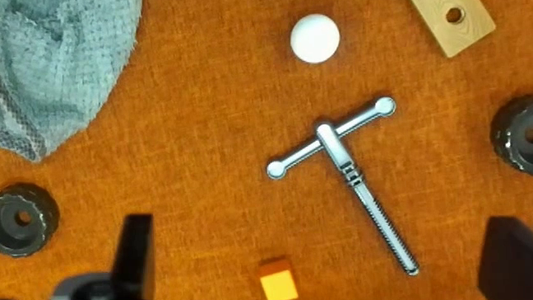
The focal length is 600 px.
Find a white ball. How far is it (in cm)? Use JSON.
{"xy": [315, 38], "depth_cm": 43.5}
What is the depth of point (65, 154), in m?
0.509
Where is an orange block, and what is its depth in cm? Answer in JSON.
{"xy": [278, 283], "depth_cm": 49.6}
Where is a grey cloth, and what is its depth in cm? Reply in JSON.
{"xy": [60, 28], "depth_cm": 46.5}
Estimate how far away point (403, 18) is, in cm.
44.9
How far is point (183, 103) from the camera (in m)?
0.488
